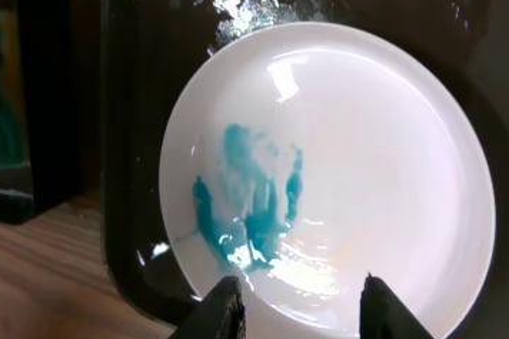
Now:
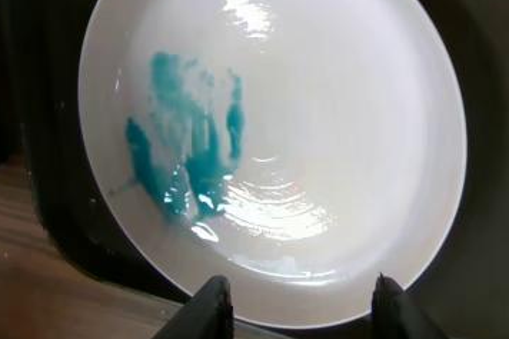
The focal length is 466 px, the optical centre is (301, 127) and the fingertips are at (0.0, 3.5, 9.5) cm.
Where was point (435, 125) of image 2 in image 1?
[468, 208]
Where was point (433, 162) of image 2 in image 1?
[466, 237]
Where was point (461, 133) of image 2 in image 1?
[490, 215]
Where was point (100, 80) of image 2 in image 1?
[180, 143]
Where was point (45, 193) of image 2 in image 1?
[111, 235]
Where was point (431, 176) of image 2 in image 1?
[463, 249]
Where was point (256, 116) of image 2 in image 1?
[313, 185]
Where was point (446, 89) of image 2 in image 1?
[479, 178]
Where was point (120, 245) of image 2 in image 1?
[173, 287]
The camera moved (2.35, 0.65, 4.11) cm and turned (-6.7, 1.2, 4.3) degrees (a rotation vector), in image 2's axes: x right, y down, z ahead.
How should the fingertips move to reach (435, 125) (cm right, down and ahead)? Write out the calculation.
In image 1: (468, 208)
Lens distortion: small
With the camera's turn undone = (468, 208) rotated by (6.7, -1.2, -4.3) degrees = (459, 140)
Disparity in x = 459 − 435 = 24 px
Pixels from centre = 459 − 301 = 158 px
Depth = (focal length × move right − pixels from centre × move ahead) / disparity = (466 × 2.35 − 158 × 4.11) / 24 = (1095.1 − 649.38) / 24 = 445.72 / 24 = 18.6 cm
Right of the camera = (x − centre x) × depth / focal length = (435 − 301) × 18.6 / 466 = 5.3 cm
Down from the camera = (y − centre y) × depth / focal length = (125 − 127) × 18.6 / 466 = -0.1 cm
From the fingertips = (right, down, depth) − fingertips = (5.3, -0.1, 18.6) − (0.0, 3.5, 9.5) = (5.3, -3.6, 9.1) cm
Between the fingers? no
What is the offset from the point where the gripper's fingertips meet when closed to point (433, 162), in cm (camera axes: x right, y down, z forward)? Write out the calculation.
In image 1: (466, 237)
Lens distortion: small
With the camera's turn undone = (466, 237) rotated by (6.7, -1.2, -4.3) degrees = (458, 168)
Disparity in x = 458 − 433 = 25 px
Pixels from centre = 458 − 301 = 157 px
Depth = (focal length × move right − pixels from centre × move ahead) / disparity = (466 × 2.35 − 157 × 4.11) / 25 = (1095.1 − 645.27) / 25 = 449.83 / 25 = 18.0 cm
Right of the camera = (x − centre x) × depth / focal length = (433 − 301) × 18.0 / 466 = 5.1 cm
Down from the camera = (y − centre y) × depth / focal length = (162 − 127) × 18.0 / 466 = 1.4 cm
From the fingertips = (right, down, depth) − fingertips = (5.1, 1.4, 18.0) − (0.0, 3.5, 9.5) = (5.1, -2.1, 8.5) cm
Between the fingers? no
